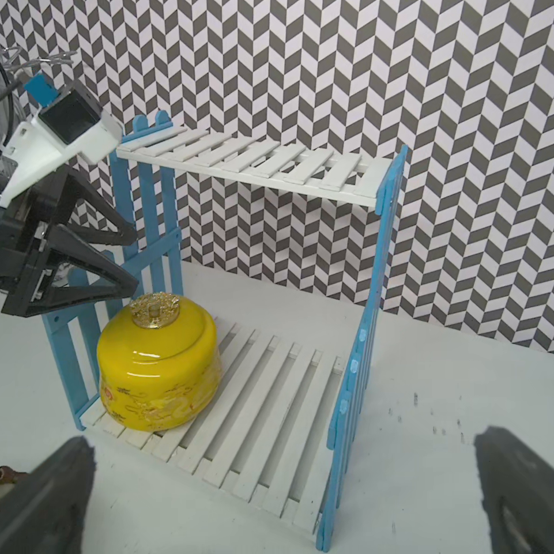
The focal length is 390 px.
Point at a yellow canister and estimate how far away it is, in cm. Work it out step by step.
Location: (160, 377)
Opposite edges: (99, 367), (220, 356)
Apparent span = sqrt((220 - 99)**2 + (367 - 356)**2) = 121 px
True span ~ 12.5 cm
Distance from the camera = focal length * true span / apparent span = 390 * 12.5 / 121 = 40.3 cm
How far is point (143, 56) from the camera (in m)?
0.615
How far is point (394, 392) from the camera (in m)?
0.505
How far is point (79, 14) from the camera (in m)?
0.629
